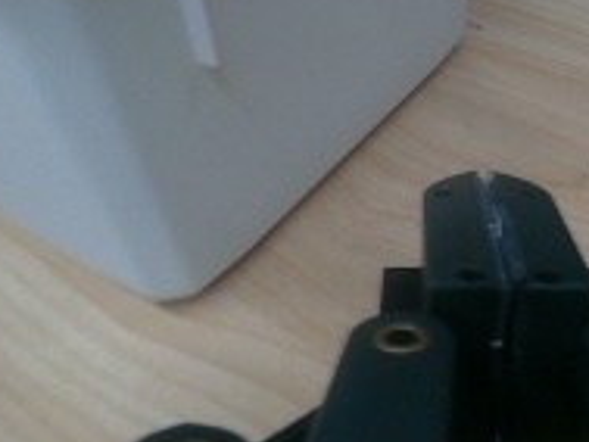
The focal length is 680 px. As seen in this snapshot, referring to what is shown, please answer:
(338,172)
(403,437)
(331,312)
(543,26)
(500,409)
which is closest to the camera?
(403,437)

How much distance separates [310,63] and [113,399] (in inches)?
3.77

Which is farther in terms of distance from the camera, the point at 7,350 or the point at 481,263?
the point at 7,350

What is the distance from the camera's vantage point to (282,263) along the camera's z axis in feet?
0.638

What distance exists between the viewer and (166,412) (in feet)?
0.552

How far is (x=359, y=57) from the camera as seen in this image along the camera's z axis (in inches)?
7.65

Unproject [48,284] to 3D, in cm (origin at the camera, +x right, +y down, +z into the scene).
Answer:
(-6.6, 1.7, 20.2)

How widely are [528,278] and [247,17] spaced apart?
100 mm

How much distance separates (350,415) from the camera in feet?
0.203

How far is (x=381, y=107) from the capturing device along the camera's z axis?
8.55 inches

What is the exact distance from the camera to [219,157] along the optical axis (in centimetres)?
16.6

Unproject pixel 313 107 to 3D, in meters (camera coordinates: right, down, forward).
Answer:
(0.006, -0.031, 0.186)

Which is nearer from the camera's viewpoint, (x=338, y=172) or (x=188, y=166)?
(x=188, y=166)

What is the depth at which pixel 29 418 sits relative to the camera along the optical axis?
0.570 feet

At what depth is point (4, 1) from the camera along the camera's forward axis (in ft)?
0.411

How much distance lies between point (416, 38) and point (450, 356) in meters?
0.167

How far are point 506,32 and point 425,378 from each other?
0.224m

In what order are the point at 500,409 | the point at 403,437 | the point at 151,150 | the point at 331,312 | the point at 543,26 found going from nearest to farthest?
the point at 403,437
the point at 500,409
the point at 151,150
the point at 331,312
the point at 543,26

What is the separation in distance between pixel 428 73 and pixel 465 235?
0.526 feet

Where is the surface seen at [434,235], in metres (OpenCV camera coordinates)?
(0.018, 0.002, 0.087)

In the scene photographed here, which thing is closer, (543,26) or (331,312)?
(331,312)

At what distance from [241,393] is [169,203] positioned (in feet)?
0.159

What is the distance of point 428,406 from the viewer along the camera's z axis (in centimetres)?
6.2
